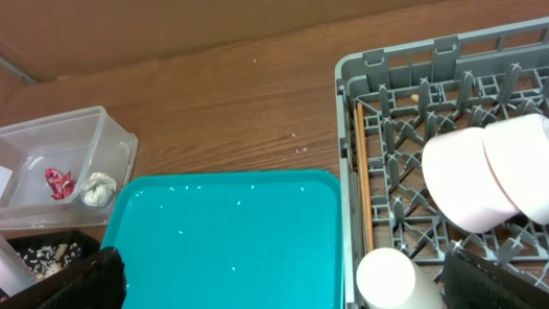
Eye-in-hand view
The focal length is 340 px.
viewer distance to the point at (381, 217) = 0.449 m
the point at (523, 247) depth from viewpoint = 0.379 m
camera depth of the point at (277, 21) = 0.679 m
